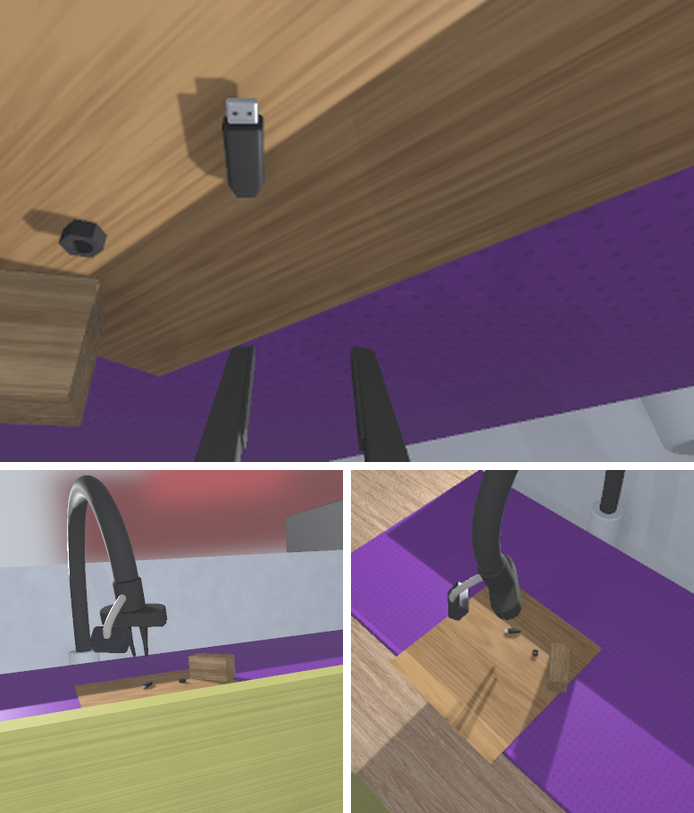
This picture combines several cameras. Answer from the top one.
How long is a straight line from the fingertips to the nut at (82, 231)? Answer in a sentence.
=> The nut at (82, 231) lies roughly 3.7 inches from the fingertips.
How far does the plug at (243, 146) sit from the gripper fingertips? Answer in a sentence.
=> Measured from the fingertips, the plug at (243, 146) is 2.2 inches away.
